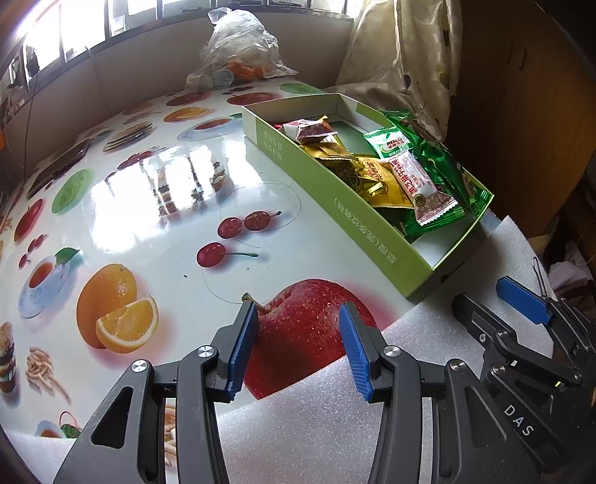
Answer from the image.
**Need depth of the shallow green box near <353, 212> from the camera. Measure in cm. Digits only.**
14.3

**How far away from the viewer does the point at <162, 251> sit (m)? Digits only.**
0.144

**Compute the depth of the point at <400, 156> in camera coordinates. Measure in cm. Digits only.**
16.2

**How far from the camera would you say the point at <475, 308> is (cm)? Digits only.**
10.4

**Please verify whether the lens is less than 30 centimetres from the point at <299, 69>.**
Nope

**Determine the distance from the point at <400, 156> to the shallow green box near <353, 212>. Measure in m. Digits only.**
0.073

